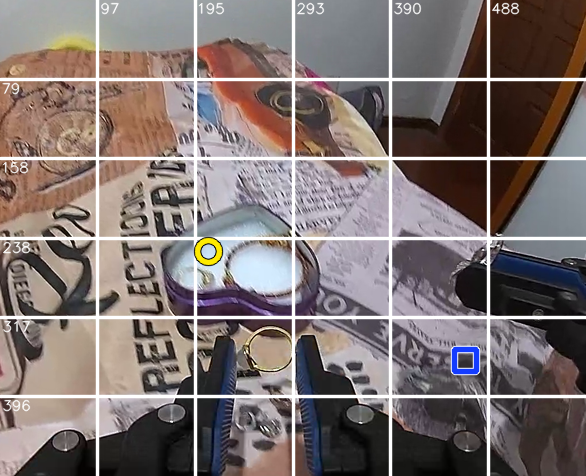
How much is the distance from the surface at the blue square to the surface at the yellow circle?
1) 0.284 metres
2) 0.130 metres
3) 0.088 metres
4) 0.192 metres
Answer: 4
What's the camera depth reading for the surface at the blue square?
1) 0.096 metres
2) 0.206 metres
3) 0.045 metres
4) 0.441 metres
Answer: 2
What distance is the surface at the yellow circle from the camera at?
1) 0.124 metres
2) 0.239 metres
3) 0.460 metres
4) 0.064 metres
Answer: 2
